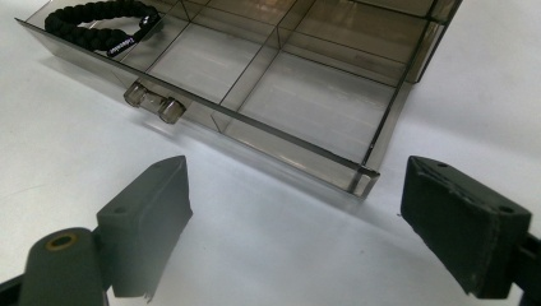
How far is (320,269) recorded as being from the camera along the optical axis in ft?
0.368

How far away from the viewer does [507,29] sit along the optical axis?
16.1cm

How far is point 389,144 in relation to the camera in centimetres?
13.5

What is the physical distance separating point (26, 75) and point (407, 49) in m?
0.248

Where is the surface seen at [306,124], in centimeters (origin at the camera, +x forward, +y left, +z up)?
(14.5, -2.0, 1.5)

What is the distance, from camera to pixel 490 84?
0.145 metres

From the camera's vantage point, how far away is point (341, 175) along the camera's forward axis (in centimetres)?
13.0

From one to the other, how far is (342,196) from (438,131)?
0.195 ft

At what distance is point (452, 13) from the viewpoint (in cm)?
11.3

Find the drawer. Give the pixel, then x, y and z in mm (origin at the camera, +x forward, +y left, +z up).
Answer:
(287, 96), at (155, -10, 32)

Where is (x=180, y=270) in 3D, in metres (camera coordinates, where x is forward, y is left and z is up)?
(0.118, 0.038, -0.050)

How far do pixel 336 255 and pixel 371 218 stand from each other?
0.022m

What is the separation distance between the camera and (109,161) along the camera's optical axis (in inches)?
5.83

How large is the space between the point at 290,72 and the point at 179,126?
71 mm

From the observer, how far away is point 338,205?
124 mm

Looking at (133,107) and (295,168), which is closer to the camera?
(295,168)

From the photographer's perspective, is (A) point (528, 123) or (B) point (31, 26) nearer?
(A) point (528, 123)
